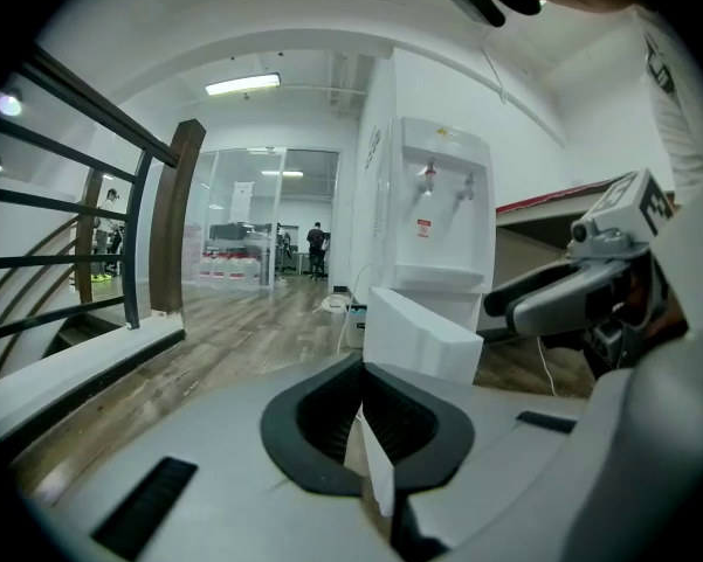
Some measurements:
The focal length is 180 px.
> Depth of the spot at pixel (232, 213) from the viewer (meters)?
2.533
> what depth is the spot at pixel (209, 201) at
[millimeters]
2468
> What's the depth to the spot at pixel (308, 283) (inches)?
146.2
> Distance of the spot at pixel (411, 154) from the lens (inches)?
14.0
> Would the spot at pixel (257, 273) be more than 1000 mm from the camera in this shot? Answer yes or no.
Yes
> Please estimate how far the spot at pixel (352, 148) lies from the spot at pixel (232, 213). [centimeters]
231.4
